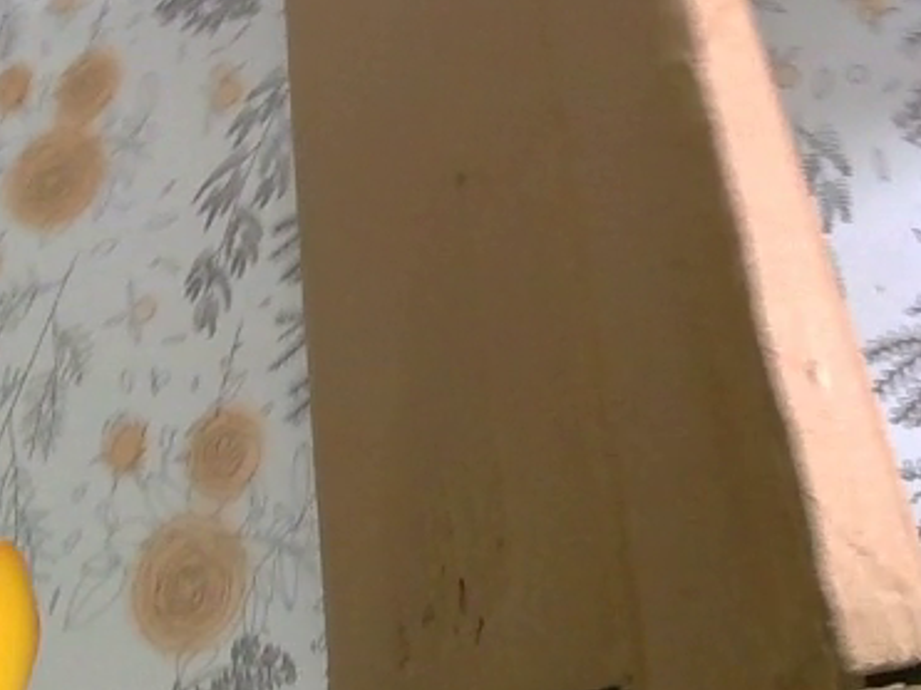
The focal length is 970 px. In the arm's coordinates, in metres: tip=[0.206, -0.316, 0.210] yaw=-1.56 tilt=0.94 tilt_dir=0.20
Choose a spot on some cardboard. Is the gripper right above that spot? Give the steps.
Cardboard: at (614, 507)
Spot straight below the gripper: (606, 620)
Error right in the picture ≈ 0.003 m
Error up in the picture ≈ 0.015 m
Picture right, in the arm's axes = (cos(yaw), sin(yaw)) = (cos(-1.56), sin(-1.56)) = (0.011, -1.000)
Picture up, in the arm's axes = (-sin(yaw), cos(yaw)) = (1.000, 0.011)
Move = error right * picture right + error up * picture up = 0.003 * (0.011, -1.000) + 0.015 * (1.000, 0.011) = (0.015, -0.003) m
Goal = tip + move = (0.206, -0.316) + (0.015, -0.003) = (0.221, -0.319) m
Distance to move = sqrt(0.015^2 + (-0.003)^2) = 0.015 m
Lined up (within 0.02 m)? 0.015 < 0.02, so yes
